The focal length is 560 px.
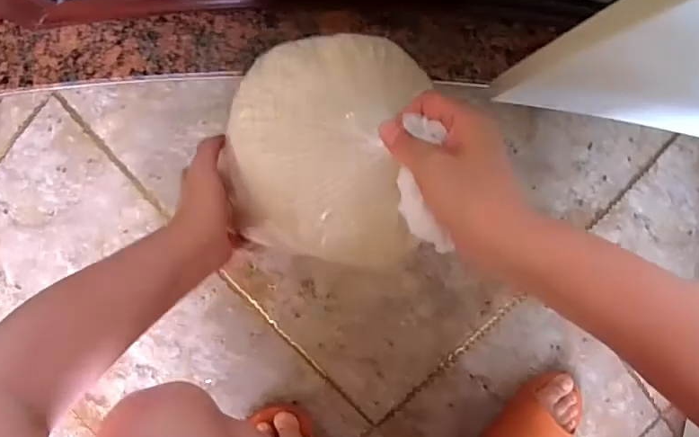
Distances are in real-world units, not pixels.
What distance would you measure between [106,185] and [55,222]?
90 millimetres

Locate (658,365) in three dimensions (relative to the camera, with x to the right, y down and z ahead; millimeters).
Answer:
(186, 84, 287)

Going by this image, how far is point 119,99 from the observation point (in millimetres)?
636

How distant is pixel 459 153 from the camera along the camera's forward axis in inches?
12.75

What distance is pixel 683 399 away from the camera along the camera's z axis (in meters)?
0.280

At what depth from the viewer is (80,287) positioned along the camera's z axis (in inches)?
13.19

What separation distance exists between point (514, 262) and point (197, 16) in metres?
0.498

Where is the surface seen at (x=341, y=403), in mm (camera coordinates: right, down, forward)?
(-9, 228, 660)

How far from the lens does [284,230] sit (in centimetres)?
42.4

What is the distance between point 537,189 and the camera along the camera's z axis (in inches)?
25.64

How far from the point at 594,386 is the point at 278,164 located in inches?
21.01

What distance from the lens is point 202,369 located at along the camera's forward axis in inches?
25.84

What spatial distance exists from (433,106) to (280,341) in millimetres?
396

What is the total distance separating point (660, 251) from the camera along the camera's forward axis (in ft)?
2.183

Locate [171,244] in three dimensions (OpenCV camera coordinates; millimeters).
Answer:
(-130, 18, 393)

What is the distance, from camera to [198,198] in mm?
428
